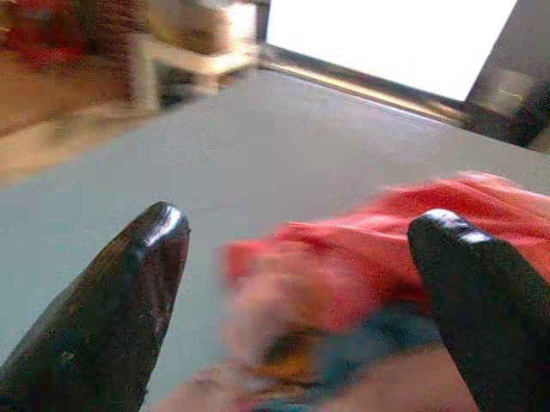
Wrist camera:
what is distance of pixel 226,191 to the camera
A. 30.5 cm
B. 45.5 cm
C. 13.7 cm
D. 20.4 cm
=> A. 30.5 cm
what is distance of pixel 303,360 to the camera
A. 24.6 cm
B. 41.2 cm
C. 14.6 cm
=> C. 14.6 cm
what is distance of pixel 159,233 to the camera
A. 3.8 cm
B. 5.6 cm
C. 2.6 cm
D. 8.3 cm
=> D. 8.3 cm
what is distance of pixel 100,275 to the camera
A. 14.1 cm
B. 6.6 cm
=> B. 6.6 cm
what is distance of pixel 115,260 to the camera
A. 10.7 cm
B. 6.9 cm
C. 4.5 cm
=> B. 6.9 cm
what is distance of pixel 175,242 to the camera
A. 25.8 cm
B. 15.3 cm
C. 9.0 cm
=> C. 9.0 cm
